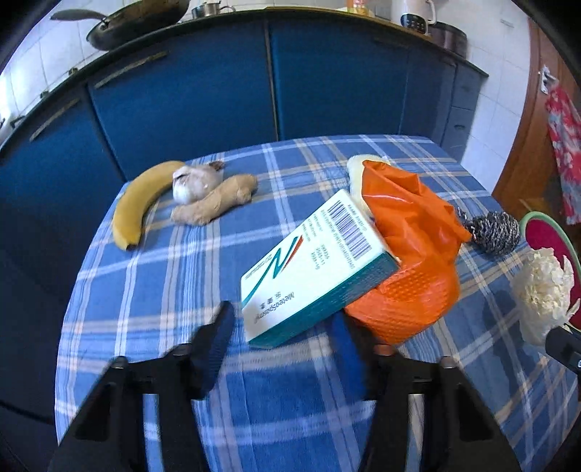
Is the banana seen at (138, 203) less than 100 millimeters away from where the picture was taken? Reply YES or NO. NO
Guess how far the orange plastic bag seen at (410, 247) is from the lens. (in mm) 86
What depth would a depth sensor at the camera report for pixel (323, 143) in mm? 291
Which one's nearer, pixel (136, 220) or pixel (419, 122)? pixel (136, 220)
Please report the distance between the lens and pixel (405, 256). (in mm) 88
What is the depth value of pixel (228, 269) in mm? 170
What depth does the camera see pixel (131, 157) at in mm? 367
